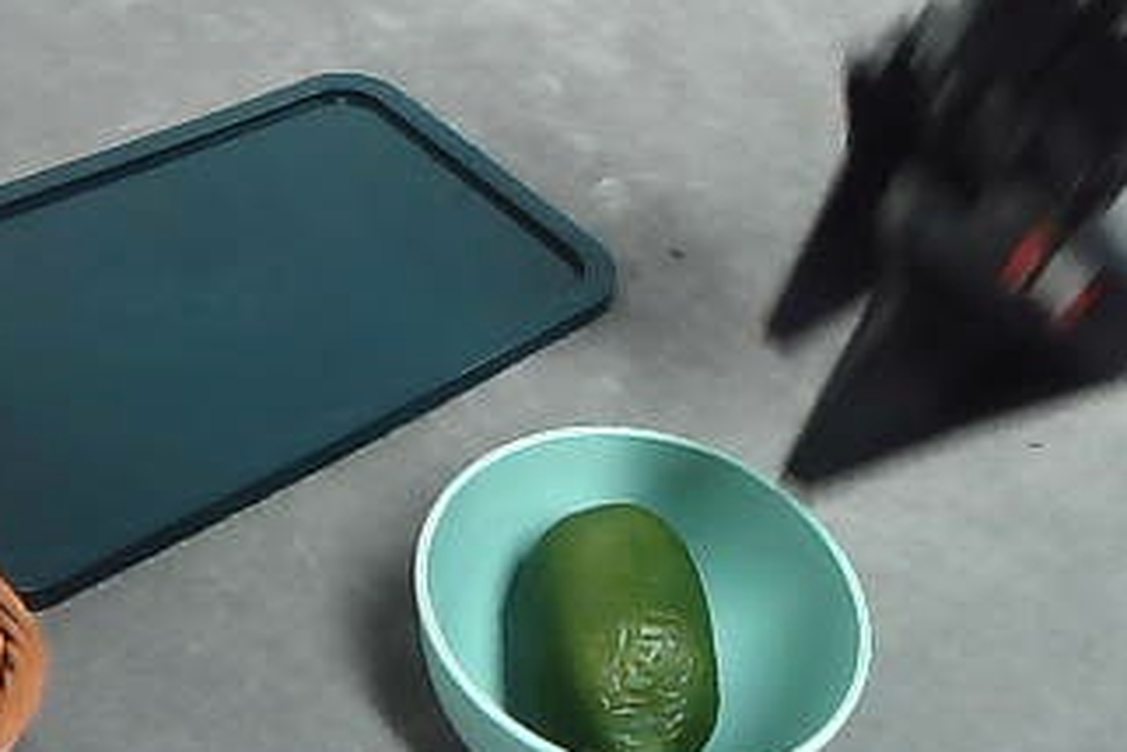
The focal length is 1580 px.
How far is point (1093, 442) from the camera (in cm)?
57.5
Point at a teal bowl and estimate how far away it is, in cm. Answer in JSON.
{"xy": [785, 599], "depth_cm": 44.5}
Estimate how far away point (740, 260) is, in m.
0.62
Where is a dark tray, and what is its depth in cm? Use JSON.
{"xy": [103, 348], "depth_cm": 51.3}
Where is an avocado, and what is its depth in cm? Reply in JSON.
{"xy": [607, 624], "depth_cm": 41.8}
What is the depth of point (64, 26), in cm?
64.5
